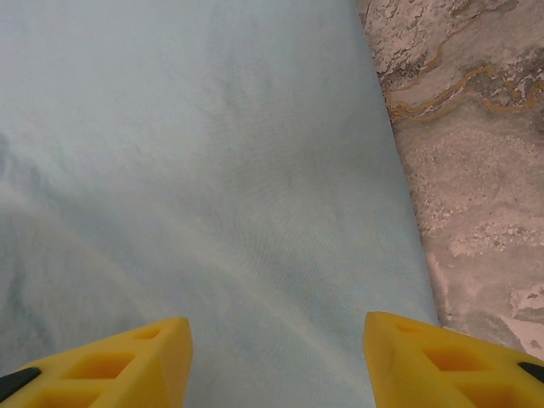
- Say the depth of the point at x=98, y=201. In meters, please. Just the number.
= 0.210
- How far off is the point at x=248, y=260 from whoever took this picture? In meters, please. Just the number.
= 0.177
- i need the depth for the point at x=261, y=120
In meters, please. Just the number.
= 0.168
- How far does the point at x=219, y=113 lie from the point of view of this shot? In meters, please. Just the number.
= 0.177
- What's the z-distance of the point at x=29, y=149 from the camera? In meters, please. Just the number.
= 0.227
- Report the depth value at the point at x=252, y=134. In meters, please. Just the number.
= 0.171
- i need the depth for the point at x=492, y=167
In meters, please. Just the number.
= 0.135
